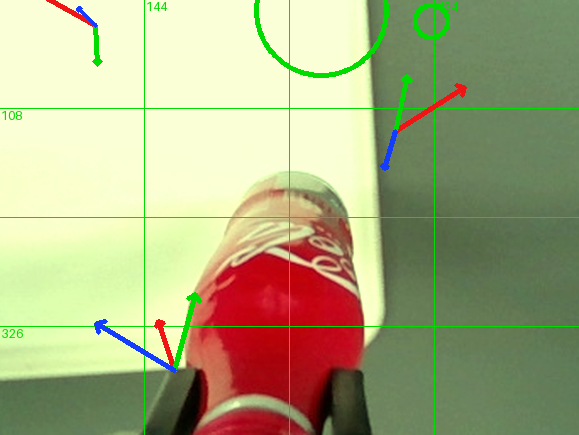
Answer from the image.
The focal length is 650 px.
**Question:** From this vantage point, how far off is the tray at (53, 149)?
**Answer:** Approximately 16 inches.

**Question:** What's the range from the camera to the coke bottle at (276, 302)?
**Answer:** Approximately 7 inches.

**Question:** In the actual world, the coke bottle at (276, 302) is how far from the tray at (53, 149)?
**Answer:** Approximately 11 inches.

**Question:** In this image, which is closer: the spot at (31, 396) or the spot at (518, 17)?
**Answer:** The spot at (518, 17).

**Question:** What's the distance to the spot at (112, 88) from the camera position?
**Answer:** Approximately 16 inches.

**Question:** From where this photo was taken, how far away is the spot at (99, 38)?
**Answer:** Approximately 15 inches.

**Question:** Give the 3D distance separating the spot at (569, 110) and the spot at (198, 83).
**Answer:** Approximately 9 inches.

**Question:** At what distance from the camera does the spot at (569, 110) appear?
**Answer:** Approximately 16 inches.

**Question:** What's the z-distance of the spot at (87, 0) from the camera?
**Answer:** Approximately 15 inches.

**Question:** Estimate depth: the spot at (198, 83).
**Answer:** Approximately 16 inches.

